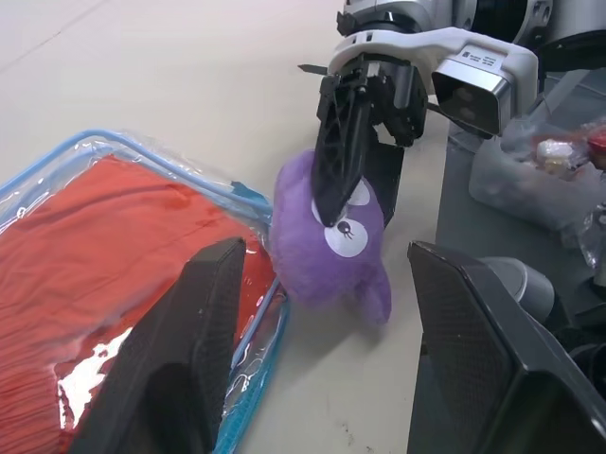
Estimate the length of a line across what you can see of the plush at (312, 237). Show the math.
Physical span ≈ 5.9 cm
Edge pixels: (270, 237), (382, 237)
Span in the image = 382 - 270 = 112 px
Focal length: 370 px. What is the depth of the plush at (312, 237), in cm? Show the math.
Distance = focal length · physical span / span in the image = 370 · 5.9 / 112 = 19.5 cm
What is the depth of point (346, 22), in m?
0.23
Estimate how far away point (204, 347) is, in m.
0.06
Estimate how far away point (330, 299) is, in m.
0.20
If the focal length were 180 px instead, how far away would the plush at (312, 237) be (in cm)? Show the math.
Distance = focal length · physical span / span in the image = 180 · 5.9 / 112 = 9.5 cm
